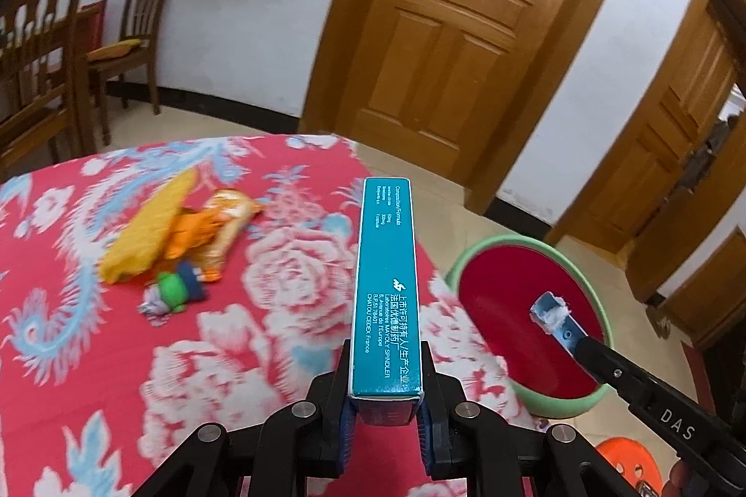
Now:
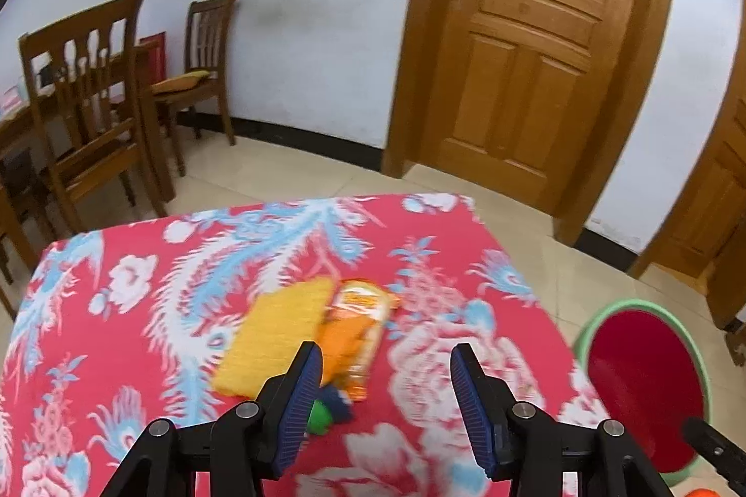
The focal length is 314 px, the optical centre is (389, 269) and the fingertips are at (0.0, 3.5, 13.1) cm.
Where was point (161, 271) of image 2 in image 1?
[75, 197]
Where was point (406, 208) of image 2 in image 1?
[288, 145]
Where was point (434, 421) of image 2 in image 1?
[280, 305]
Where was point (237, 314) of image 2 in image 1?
[129, 222]
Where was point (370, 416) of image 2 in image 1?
[223, 298]
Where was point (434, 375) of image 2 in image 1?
[285, 268]
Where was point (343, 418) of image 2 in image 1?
[196, 295]
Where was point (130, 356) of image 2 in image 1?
[42, 264]
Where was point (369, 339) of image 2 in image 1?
[227, 230]
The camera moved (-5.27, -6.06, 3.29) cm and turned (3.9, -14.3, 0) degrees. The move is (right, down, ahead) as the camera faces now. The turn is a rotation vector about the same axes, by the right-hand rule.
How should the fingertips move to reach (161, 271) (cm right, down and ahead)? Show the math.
In image 1: (75, 197)
Lens distortion: too large to triangulate
Depth by eye ~ 23.7 cm
Right of the camera ~ -21.3 cm
Down from the camera ~ 0.2 cm
Offset = (right, down, depth) - fingertips = (-21.3, 0.2, 23.7) - (0.0, 3.5, 13.1) = (-21.3, -3.3, 10.6) cm
Is that point where the fingertips would close? no
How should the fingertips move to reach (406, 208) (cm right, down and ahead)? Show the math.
In image 1: (288, 145)
Lens distortion: too large to triangulate
Depth by eye ~ 35.3 cm
Right of the camera = (x - centre x) * depth / focal length = (406 - 389) * 35.3 / 314 = 1.9 cm
Down from the camera = (y - centre y) * depth / focal length = (208 - 269) * 35.3 / 314 = -6.9 cm
Offset = (right, down, depth) - fingertips = (1.9, -6.9, 35.3) - (0.0, 3.5, 13.1) = (1.9, -10.4, 22.2) cm
Is that point where the fingertips would close? no
